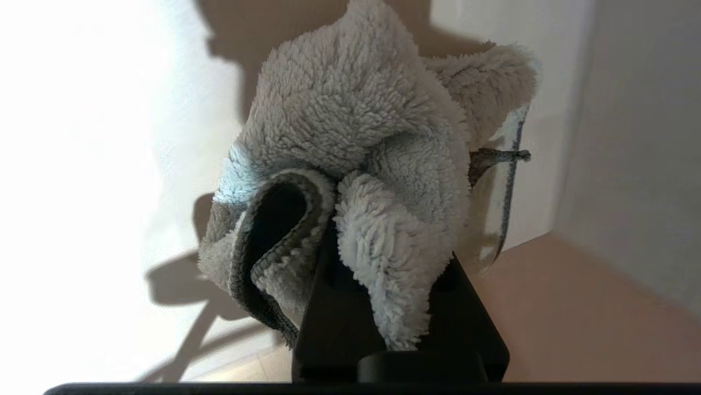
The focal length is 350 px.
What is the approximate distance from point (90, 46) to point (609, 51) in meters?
0.179

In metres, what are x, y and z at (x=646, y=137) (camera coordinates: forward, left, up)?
(0.143, -0.121, 0.025)

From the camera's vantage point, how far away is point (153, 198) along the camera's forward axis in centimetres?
11.2

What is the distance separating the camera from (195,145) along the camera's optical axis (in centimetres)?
10.8

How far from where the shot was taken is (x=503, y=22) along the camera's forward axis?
12.5cm

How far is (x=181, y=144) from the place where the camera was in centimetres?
10.6

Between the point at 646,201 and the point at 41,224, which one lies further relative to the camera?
the point at 646,201

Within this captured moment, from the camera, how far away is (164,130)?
0.336 ft

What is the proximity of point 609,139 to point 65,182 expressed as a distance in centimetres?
20.6

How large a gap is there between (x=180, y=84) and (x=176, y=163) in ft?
0.081

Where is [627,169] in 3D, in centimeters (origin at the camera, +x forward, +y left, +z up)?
(15.6, -12.3, 1.3)

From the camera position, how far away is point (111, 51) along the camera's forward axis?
0.088m

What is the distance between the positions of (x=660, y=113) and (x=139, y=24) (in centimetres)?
17.9

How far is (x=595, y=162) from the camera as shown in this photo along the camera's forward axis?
0.550 feet

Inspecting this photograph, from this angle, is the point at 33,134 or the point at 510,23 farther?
the point at 510,23

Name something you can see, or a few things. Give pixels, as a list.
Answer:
- fluffy grey-blue cloth (356,126)

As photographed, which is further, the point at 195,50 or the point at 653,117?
the point at 653,117

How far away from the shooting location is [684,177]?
0.137m
